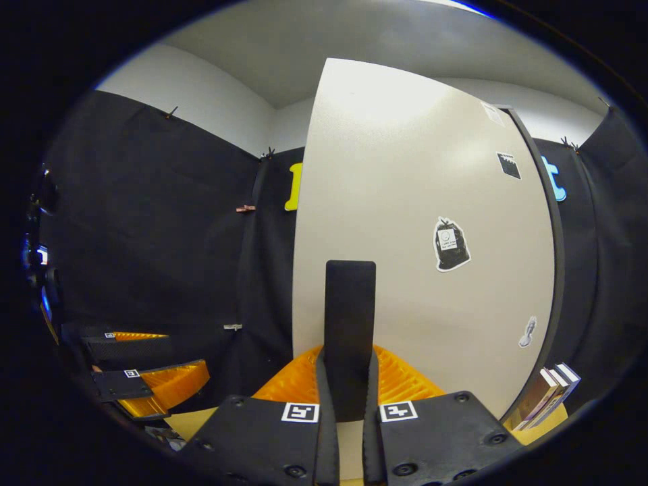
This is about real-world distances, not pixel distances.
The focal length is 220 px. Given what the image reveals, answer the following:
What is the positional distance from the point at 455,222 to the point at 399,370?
0.14 m

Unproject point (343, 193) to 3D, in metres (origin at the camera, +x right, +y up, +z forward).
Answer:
(0.016, 0.049, 0.184)

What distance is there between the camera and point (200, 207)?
106.4 centimetres

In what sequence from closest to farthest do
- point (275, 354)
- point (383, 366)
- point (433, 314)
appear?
point (383, 366)
point (433, 314)
point (275, 354)

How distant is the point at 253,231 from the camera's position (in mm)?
1184

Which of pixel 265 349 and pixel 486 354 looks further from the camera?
pixel 265 349

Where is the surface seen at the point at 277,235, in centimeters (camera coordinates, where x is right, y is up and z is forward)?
(-24.8, 4.3, 113.5)

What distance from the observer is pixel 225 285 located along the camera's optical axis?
3.367ft

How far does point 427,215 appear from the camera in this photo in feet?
0.54

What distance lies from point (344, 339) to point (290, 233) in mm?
1013

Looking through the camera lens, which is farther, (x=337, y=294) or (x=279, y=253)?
(x=279, y=253)

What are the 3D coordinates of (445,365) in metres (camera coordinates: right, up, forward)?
(0.096, -0.114, 0.129)

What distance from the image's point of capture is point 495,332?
0.415 ft

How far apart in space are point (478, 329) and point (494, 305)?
2.8 centimetres

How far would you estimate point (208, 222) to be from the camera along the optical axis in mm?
1079

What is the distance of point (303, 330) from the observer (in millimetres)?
154

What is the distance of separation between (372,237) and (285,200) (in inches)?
41.89

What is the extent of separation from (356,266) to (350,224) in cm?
5.6

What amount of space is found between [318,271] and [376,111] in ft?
0.68

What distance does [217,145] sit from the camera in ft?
3.76

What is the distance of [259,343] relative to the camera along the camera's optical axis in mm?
1015

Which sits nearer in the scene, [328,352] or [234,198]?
[328,352]

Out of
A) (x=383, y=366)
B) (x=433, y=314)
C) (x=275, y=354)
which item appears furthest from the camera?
(x=275, y=354)
